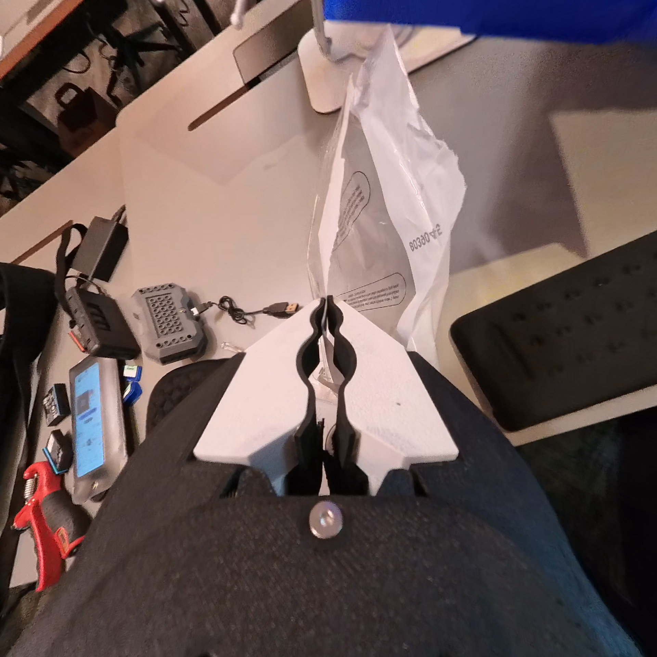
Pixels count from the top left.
In this image, the depth of the grey studded hub seen at (169, 320) is roughly 329 mm.
The camera depth at the phone seen at (92, 412) is 390 mm.
The estimated distance from the grey table seen at (220, 199) to the black adapter seen at (99, 256) is 232 mm.
